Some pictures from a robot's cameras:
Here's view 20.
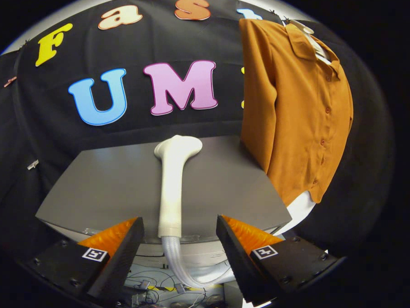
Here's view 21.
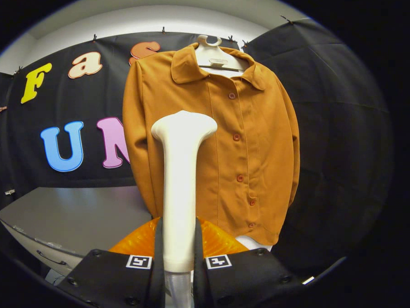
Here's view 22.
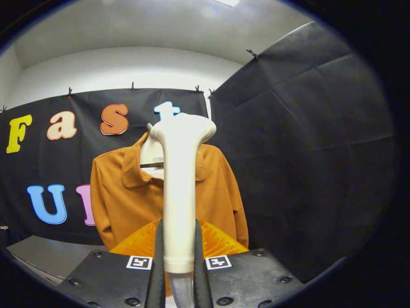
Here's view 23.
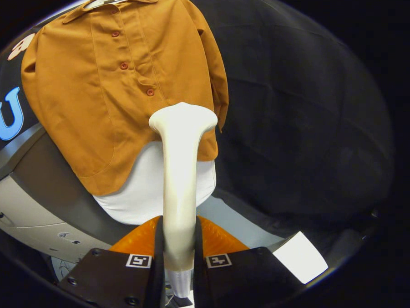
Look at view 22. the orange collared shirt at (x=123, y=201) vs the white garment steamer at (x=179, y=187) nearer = The white garment steamer.
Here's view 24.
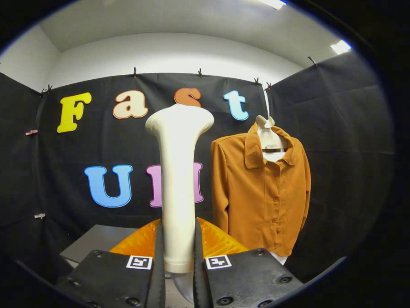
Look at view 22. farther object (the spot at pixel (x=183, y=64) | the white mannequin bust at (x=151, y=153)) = The spot at pixel (x=183, y=64).
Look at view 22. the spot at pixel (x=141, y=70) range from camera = 1.099 meters.
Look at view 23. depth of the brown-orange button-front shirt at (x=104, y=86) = 0.197 meters.
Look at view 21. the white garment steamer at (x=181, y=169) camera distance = 0.135 meters.
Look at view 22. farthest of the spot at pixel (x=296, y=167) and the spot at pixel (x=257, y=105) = The spot at pixel (x=257, y=105).
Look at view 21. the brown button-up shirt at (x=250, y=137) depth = 0.321 meters.
